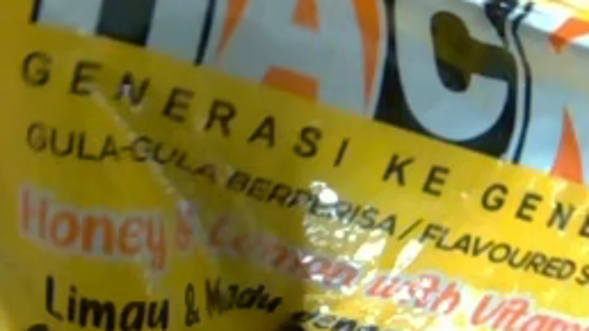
### How far is the spot at pixel 323,62 from where the picture was taken (inches)?
approx. 3.1 inches

### Next, the distance between the spot at pixel 202,302 and the spot at pixel 131,106. [inches]
approx. 0.9 inches

### how far away is the spot at pixel 229,329 from the camera in this shot
[inches]
approx. 3.3 inches

